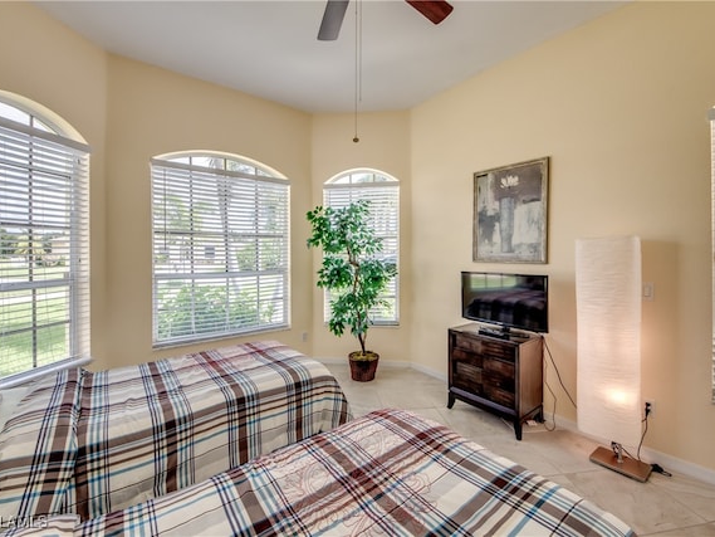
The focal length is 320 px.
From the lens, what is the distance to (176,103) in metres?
3.12

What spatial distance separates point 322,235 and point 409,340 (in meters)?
1.67

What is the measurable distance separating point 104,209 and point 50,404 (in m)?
1.89

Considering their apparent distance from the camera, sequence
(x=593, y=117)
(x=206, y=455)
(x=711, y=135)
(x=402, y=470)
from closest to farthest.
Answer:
(x=402, y=470)
(x=206, y=455)
(x=711, y=135)
(x=593, y=117)

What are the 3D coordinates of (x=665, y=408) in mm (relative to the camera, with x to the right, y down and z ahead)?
(2030, 918, 2071)

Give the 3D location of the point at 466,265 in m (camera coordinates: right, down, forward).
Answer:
(1.12, -0.03, 3.26)

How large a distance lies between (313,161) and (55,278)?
2714mm

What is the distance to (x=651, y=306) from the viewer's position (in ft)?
6.91

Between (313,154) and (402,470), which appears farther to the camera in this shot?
(313,154)

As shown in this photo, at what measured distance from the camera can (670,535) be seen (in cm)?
156

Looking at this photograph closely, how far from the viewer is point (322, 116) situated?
395cm

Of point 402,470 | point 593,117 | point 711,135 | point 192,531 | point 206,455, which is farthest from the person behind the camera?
point 593,117

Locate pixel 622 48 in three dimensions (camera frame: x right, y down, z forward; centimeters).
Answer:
(185, -154, 220)

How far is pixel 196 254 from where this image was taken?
335cm

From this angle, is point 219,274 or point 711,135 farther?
point 219,274

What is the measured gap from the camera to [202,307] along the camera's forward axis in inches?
134

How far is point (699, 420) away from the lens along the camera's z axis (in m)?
1.94

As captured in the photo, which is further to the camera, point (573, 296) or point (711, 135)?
point (573, 296)

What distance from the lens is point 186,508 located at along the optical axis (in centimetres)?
95

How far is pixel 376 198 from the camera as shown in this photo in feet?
13.0

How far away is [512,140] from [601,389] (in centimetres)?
210

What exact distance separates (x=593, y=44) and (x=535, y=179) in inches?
39.2

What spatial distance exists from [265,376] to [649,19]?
339cm
